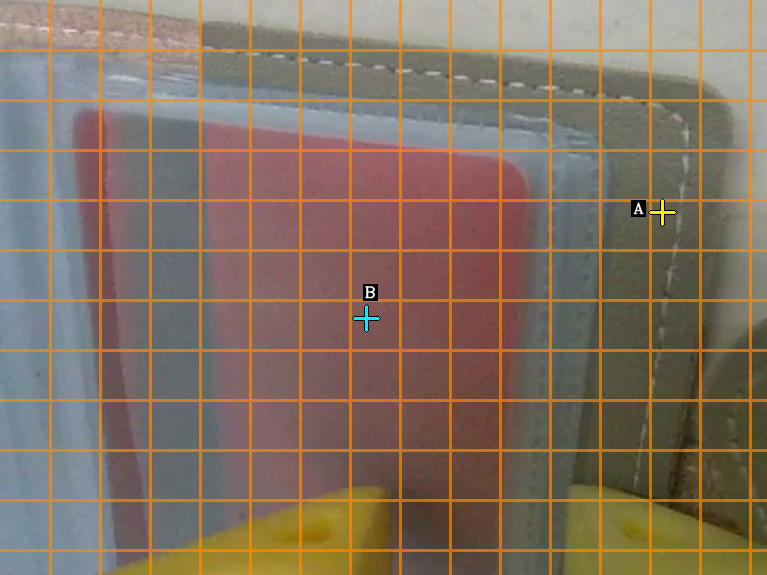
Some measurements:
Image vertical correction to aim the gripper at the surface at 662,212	up
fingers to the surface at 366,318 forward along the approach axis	8 mm
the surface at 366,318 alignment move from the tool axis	left: 12 mm; up: 23 mm
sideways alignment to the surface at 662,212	right: 18 mm
